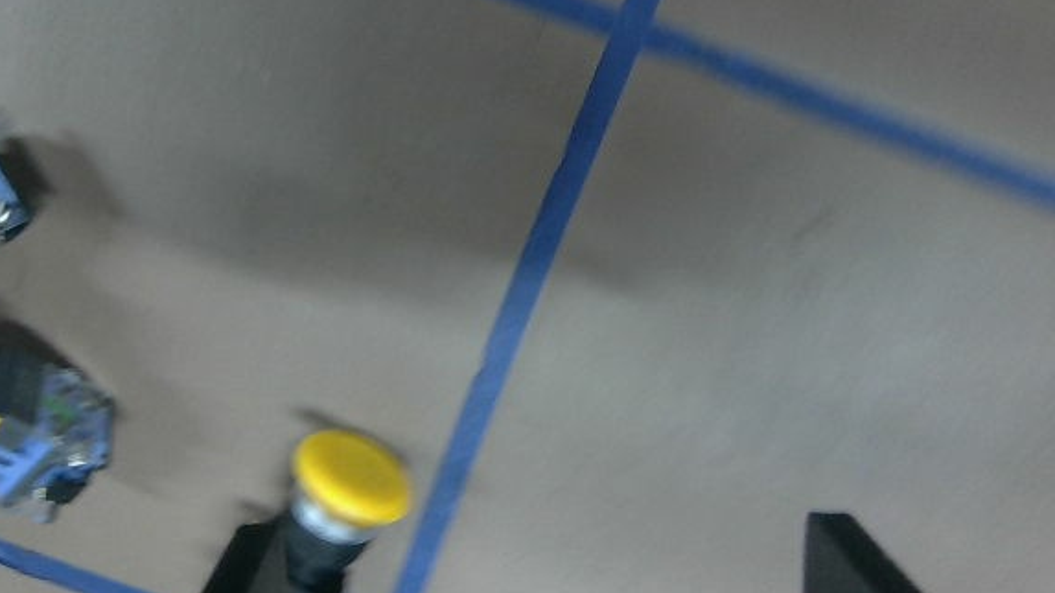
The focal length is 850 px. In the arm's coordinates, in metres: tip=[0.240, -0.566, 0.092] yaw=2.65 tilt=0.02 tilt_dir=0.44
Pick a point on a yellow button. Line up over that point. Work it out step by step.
Yellow button: pixel (345, 472)
Where the gripper would land: (517, 366)
Gap right in the image ≈ -0.054 m
Gap up in the image ≈ -0.030 m
Image right, in the arm's axes = (cos(yaw), sin(yaw)) = (cos(2.65), sin(2.65)) = (-0.882, 0.472)
Image up, in the arm's axes = (-sin(yaw), cos(yaw)) = (-0.472, -0.882)
Move = gap right · image right + gap up · image up = -0.054 · (-0.882, 0.472) + (-0.030) · (-0.472, -0.882) = (0.062, 0.001) m
Target = tip + move = (0.240, -0.566) + (0.062, 0.001) = (0.302, -0.565) m
Length of the move = √(0.062² + 0.001²) = 0.062 m
Lined up before the move (within 0.02 m)? 0.062 ≥ 0.02, so no
